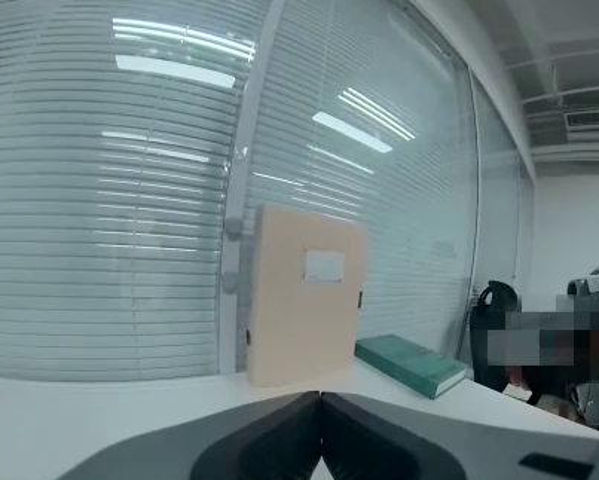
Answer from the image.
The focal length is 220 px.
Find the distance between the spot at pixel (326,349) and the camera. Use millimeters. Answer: 415 mm.
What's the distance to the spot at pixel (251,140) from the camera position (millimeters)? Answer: 422 mm.
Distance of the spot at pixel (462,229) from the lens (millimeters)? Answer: 856 mm.
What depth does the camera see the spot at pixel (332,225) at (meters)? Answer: 0.426 m.
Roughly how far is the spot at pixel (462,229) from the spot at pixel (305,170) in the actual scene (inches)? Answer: 31.3 in.
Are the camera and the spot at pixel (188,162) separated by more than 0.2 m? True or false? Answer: True.
